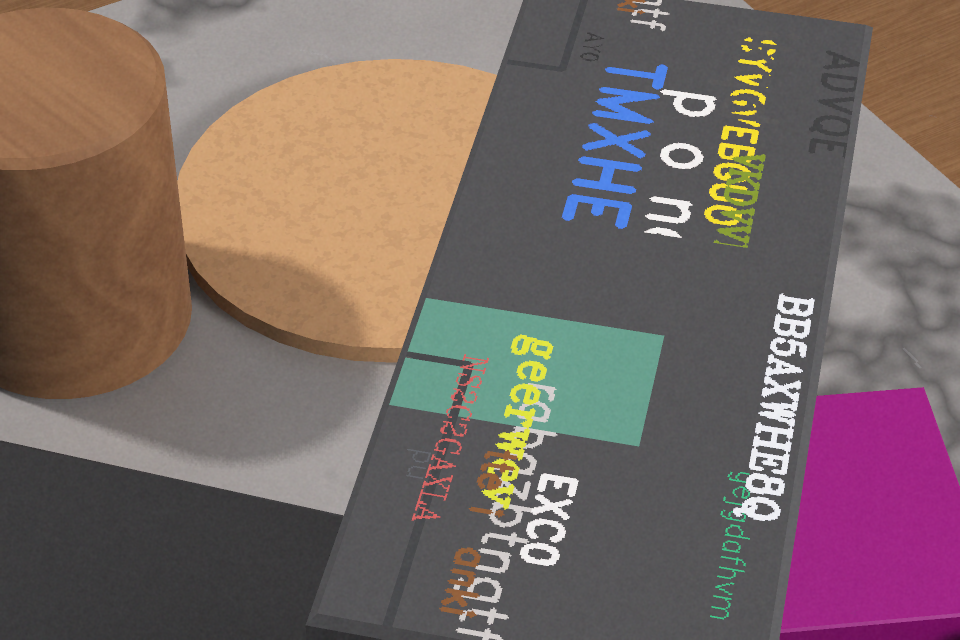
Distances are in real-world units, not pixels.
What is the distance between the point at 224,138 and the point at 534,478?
0.294 meters

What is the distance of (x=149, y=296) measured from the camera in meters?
0.414

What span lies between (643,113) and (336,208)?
0.774 ft

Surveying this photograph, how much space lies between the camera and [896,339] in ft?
1.432

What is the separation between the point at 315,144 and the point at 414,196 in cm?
2.7

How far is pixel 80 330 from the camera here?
1.342 feet

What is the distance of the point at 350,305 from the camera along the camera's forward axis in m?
0.436

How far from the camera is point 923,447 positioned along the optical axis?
0.378 meters

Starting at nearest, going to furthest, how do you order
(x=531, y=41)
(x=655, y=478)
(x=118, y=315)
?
(x=655, y=478) < (x=531, y=41) < (x=118, y=315)

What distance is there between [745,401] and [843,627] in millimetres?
163

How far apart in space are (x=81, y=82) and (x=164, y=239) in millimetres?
34

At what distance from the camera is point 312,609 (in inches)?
7.10

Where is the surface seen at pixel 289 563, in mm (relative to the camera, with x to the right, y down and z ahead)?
(-33, 42, 379)

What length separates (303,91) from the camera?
1.591 feet

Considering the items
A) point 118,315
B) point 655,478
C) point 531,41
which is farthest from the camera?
point 118,315

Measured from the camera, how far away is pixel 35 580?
37.6 centimetres

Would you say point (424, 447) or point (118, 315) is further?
point (118, 315)

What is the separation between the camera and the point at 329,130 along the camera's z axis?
47.5 centimetres

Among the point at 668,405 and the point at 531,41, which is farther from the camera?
the point at 531,41

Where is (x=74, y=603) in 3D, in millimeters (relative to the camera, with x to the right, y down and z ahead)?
(-69, 48, 372)

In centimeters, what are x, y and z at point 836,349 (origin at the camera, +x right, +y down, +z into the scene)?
(7.1, 0.6, 43.4)

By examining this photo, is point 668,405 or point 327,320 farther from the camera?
point 327,320

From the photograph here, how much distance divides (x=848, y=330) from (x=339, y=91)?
4.97 inches
